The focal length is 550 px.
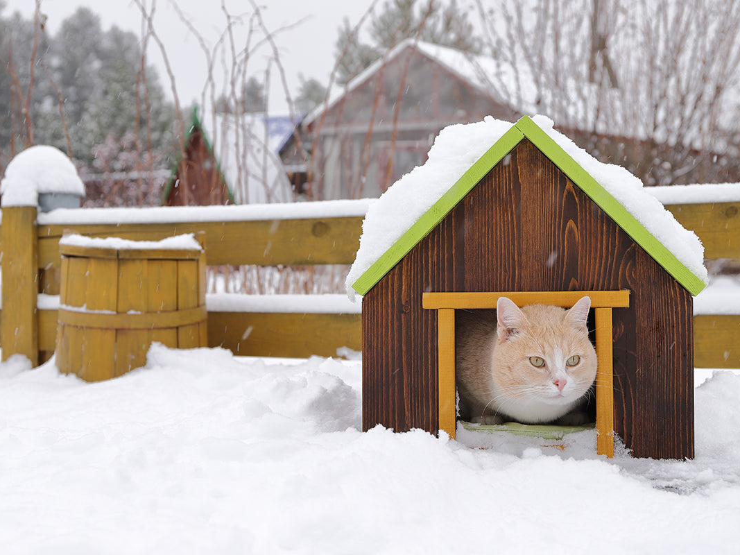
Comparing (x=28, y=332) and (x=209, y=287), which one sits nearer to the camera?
(x=28, y=332)

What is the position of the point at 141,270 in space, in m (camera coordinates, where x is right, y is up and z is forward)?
(-1.11, 0.03, 2.69)

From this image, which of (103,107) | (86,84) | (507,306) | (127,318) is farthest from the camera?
(86,84)

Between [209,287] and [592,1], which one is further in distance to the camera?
[209,287]

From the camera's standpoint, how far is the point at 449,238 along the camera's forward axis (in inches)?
70.3

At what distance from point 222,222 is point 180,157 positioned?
0.87m

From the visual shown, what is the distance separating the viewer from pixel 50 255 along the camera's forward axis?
345 centimetres

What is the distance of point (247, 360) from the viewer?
11.4 ft

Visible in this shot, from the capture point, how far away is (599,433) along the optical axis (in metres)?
1.73

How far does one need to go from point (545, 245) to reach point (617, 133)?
377 centimetres

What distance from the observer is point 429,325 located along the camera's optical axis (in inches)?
70.6

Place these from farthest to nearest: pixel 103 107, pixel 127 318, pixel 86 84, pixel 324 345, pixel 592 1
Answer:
pixel 86 84 → pixel 103 107 → pixel 592 1 → pixel 324 345 → pixel 127 318

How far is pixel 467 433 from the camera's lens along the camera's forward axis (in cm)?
187

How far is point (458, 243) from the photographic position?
5.85 feet

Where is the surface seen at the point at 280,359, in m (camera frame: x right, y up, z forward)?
(-0.65, -0.60, 3.98)

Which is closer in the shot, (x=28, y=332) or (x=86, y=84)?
(x=28, y=332)

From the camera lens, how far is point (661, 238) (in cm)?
167

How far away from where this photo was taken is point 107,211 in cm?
336

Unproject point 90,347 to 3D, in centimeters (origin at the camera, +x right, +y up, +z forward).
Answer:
(-138, -34, 273)

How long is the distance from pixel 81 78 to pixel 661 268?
32.1m

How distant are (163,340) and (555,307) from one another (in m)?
1.90

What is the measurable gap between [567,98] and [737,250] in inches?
103

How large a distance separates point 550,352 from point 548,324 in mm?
98
